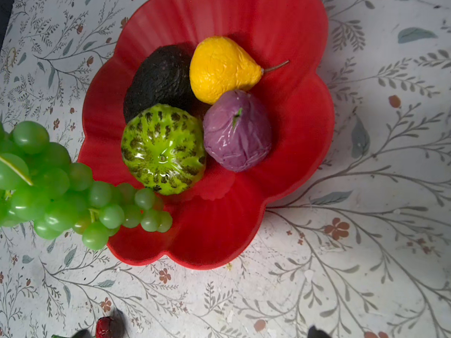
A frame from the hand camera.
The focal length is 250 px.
In the photo, does the avocado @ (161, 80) lie right or left of the purple round fruit @ (237, 126)? left
To place the avocado at the red fruit bowl @ (274, 18), which direction across the image would it travel, left or right? right
To reach the purple round fruit @ (237, 126) in this image, which way should the red fruit bowl @ (274, 18) go vertically? down
Ignoring horizontal offset, is the avocado down or up from the red fruit bowl @ (274, 18) in the frame? down
Does the purple round fruit @ (237, 126) measure over 3.3 in across? (Y/N) N
